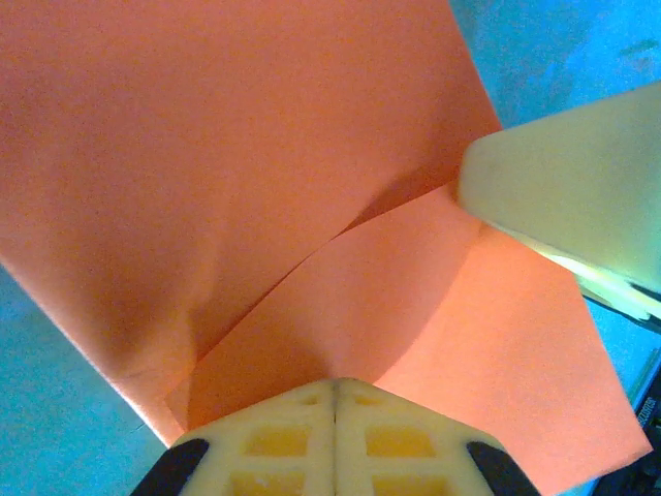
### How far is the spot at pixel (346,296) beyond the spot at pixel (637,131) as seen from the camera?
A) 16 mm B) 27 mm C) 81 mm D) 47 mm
B

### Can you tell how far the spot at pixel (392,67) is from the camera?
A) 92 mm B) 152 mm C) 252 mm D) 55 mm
A

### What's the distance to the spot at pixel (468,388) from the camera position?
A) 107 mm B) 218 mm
A

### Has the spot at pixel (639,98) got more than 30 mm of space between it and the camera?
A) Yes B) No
A

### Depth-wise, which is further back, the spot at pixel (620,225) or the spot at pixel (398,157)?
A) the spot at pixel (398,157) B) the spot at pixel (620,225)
A

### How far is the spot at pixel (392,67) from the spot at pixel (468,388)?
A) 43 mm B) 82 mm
B

